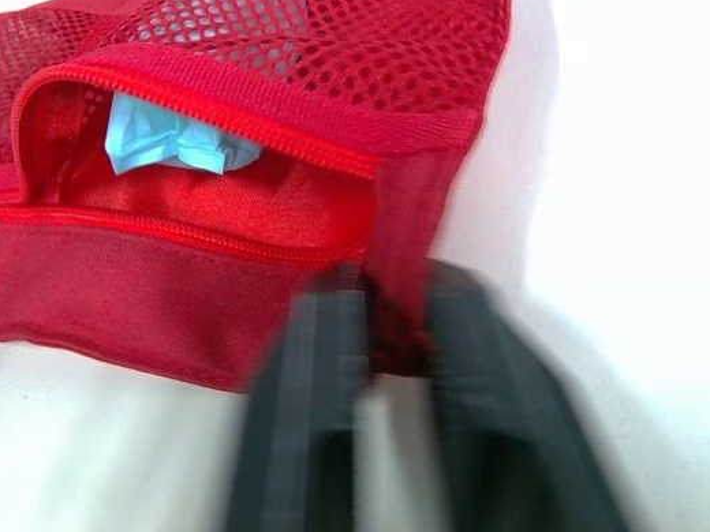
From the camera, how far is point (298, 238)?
11.9 cm

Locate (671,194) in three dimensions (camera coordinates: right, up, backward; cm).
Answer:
(6.5, 1.5, -11.3)

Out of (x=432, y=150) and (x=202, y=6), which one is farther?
(x=202, y=6)

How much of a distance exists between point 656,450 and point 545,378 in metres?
0.035

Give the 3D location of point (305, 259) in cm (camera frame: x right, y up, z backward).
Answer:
(-1.1, 0.1, -11.4)

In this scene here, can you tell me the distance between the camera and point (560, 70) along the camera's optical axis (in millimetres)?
138

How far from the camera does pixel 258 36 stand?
129mm

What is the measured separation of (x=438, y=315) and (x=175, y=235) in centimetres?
7.2

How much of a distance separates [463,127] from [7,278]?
11.1 centimetres

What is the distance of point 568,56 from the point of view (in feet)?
0.459

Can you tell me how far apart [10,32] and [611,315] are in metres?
0.197

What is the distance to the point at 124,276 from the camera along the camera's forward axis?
116 mm

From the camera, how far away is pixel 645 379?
96 millimetres

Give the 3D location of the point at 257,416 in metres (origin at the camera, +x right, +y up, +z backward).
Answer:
(-0.012, -0.018, -0.065)

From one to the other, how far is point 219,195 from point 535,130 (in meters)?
0.078

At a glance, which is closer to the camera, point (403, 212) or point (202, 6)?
point (403, 212)

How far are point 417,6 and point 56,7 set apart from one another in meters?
0.129

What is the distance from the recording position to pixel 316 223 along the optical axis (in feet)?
0.388

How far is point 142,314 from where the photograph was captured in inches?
4.30

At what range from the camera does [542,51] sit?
0.471 feet
